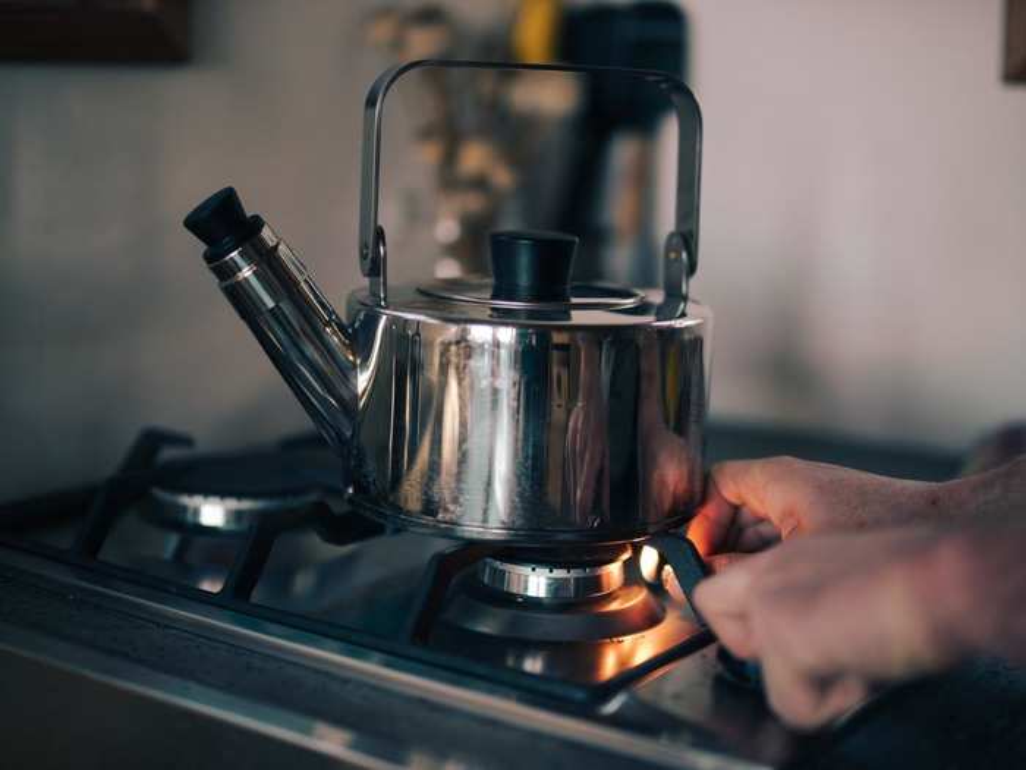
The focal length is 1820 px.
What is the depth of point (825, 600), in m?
0.681
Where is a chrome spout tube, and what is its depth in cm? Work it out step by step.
Pixel: (293, 330)
Edges: (246, 242), (352, 436)
Apparent span = √((352 − 246)² + (436 − 242)²) = 221 px
True span ≈ 10.3 cm
Depth = focal length × true span / apparent span = 1820 × 10.3 / 221 = 84.8 cm
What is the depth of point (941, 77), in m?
1.307
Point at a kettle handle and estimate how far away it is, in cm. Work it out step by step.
Pixel: (685, 167)
Edges: (362, 165), (699, 170)
Apparent span = √((699 − 362)² + (170 − 165)²) = 337 px
True span ≈ 17.2 cm
Depth = focal length × true span / apparent span = 1820 × 17.2 / 337 = 92.9 cm
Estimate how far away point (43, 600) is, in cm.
84.9
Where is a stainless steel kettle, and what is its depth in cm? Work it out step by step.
Pixel: (493, 368)
Edges: (185, 223), (699, 430)
Apparent span = √((699 − 185)² + (430 − 223)²) = 554 px
True span ≈ 25.2 cm
Depth = focal length × true span / apparent span = 1820 × 25.2 / 554 = 82.8 cm
